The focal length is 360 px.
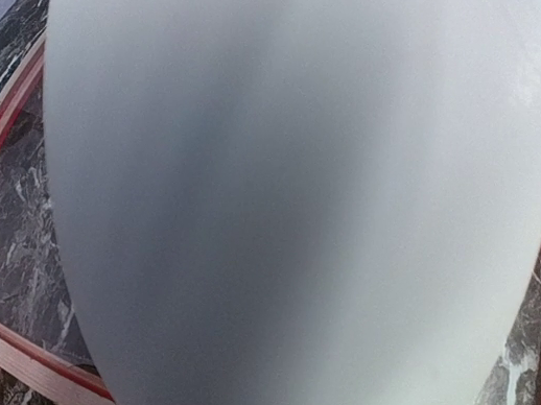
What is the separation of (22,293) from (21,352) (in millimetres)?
48

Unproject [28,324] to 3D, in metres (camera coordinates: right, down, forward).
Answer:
(-0.146, 0.073, 0.173)

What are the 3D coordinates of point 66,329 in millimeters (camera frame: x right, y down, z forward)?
(-114, 70, 169)

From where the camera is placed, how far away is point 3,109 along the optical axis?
0.244 meters

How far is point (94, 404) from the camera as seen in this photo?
0.131m

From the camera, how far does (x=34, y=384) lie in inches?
5.42

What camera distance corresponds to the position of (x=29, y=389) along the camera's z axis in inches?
6.13

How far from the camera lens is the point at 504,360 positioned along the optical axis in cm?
13.1

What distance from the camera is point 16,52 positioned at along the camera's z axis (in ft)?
1.027

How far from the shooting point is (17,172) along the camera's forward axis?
8.91 inches

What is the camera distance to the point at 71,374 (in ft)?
0.486

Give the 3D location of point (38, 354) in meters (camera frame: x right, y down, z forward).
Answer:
(-0.132, 0.086, 0.161)

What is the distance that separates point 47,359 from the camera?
0.519 ft

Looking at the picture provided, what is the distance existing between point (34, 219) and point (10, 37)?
310 mm
